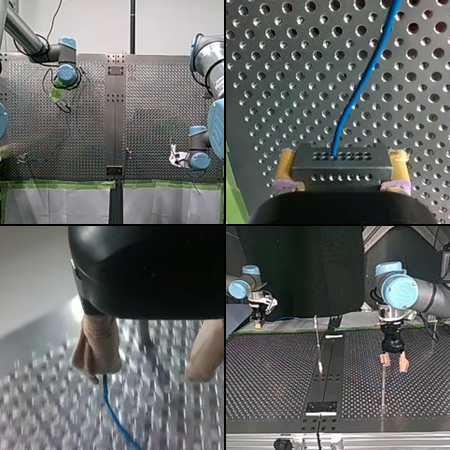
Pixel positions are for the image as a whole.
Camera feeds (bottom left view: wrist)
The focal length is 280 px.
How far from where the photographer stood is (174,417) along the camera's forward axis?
0.243 metres

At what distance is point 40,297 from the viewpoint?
376mm

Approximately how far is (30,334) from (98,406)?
12.6cm

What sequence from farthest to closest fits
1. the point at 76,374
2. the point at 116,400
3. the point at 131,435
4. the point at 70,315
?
the point at 70,315 → the point at 76,374 → the point at 116,400 → the point at 131,435

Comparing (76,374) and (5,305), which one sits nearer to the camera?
(76,374)

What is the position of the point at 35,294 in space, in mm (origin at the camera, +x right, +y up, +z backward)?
(-98, 56, -381)

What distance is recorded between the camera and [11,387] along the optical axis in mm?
291

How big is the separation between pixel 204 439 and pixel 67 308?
21.7cm

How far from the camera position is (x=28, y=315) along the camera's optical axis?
1.172 feet

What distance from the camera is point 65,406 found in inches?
10.52

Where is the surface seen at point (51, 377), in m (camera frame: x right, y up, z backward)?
(-0.060, -0.040, -0.291)

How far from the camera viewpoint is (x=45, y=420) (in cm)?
26.2

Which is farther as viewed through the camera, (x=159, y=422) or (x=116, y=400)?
(x=116, y=400)

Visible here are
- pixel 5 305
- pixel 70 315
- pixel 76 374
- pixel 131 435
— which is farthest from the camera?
pixel 5 305

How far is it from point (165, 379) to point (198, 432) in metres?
0.058

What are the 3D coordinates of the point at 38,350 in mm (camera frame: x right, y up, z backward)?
(-78, -14, -316)

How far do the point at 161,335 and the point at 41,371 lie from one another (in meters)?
0.130

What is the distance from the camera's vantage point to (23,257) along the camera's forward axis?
17.28 inches

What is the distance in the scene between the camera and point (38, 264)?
1.387ft

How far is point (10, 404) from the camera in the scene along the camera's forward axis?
0.911ft

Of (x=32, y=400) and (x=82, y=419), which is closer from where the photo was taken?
(x=82, y=419)

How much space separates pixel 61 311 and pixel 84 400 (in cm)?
12.8

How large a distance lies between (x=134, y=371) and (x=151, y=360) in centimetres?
2.1
